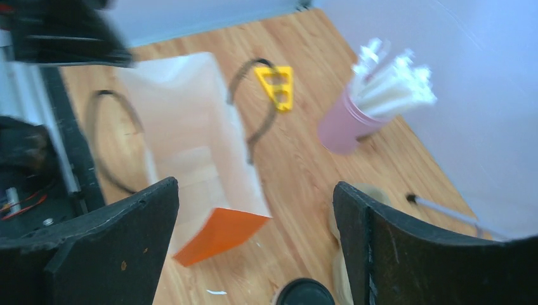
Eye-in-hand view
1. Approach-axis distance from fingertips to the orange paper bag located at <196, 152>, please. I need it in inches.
11
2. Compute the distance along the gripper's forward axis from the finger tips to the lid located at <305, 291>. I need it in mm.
10
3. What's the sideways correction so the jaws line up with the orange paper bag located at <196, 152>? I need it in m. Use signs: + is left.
+0.14
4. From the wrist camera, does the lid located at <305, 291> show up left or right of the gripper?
right
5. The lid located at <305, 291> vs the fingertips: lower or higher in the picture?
lower
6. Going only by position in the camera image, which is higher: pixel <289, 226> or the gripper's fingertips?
the gripper's fingertips
